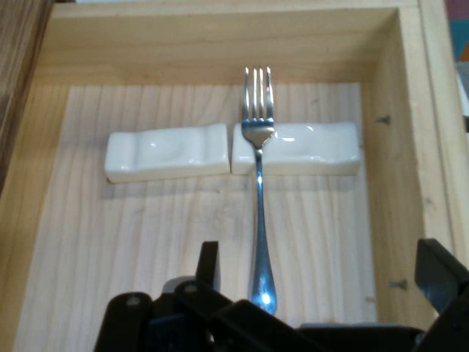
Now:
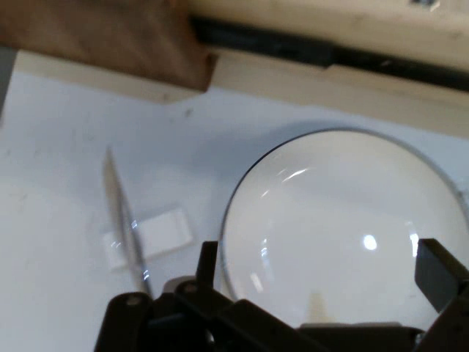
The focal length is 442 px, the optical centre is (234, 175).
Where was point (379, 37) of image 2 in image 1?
out of view
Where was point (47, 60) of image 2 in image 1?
out of view
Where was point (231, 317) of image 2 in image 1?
on the gripper
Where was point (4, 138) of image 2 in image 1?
out of view
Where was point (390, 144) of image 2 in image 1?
out of view
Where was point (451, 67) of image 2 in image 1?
out of view
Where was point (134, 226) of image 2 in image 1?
out of view
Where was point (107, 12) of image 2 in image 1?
out of view
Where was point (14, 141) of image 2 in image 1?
out of view
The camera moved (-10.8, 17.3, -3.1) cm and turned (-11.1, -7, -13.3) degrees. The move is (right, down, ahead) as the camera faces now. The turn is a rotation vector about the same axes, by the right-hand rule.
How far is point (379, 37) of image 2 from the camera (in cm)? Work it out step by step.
Same point in image 1: out of view, so can't triangulate
Depth by eye: about 29.5 cm
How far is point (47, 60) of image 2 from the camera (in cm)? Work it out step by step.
Same point in image 1: out of view, so can't triangulate
Depth by eye: about 44.1 cm
